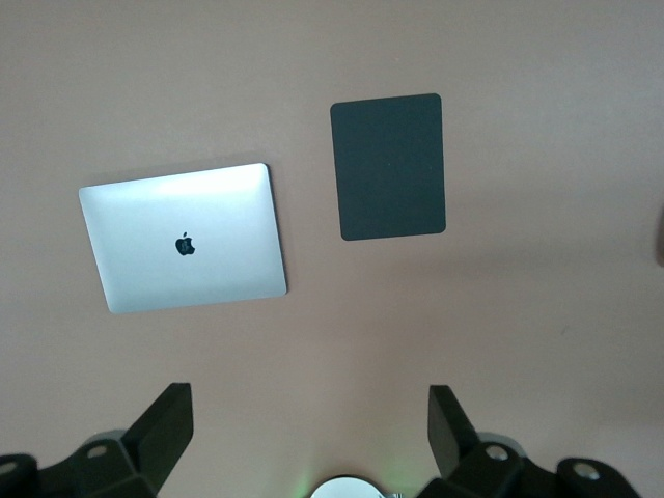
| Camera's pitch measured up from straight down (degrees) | 12 deg |
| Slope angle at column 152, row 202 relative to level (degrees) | 1 deg |
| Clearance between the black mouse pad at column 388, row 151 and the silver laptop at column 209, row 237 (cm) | 9.8 cm |
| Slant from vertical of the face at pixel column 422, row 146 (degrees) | 90 deg |
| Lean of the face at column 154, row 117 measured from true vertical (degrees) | 90 deg |
